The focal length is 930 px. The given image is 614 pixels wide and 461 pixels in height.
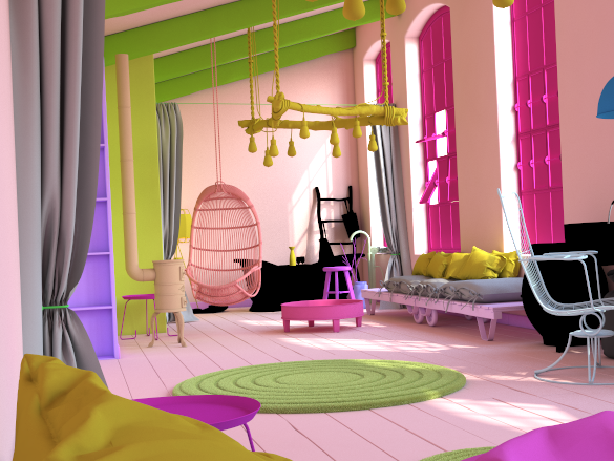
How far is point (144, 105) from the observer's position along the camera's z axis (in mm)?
10322

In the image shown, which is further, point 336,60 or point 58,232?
point 336,60

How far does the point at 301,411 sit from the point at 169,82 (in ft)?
29.8

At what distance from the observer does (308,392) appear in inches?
220

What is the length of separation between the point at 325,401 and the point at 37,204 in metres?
2.34

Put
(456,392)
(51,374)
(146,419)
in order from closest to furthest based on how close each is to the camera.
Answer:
(146,419) → (51,374) → (456,392)

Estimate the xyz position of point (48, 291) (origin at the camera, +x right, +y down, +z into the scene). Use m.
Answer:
(-0.99, 0.23, 3.52)

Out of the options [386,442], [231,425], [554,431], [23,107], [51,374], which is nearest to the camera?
[51,374]

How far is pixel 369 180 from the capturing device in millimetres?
13871

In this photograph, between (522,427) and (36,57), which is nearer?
(36,57)

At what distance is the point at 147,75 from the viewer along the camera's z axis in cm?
1033

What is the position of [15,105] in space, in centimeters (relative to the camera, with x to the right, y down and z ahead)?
(-109, -47, 347)

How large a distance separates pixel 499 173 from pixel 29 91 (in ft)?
22.5

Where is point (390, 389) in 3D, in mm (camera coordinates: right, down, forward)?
(497, 939, 5512)

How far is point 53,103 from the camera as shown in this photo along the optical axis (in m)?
3.52

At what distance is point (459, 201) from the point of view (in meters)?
10.7

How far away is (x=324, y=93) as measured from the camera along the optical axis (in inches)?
560

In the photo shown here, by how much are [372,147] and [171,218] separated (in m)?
3.22

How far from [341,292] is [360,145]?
299 centimetres

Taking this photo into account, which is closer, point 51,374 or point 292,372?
point 51,374

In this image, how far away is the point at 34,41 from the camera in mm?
3511

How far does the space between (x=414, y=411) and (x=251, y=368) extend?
188cm

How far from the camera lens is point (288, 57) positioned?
45.6 feet
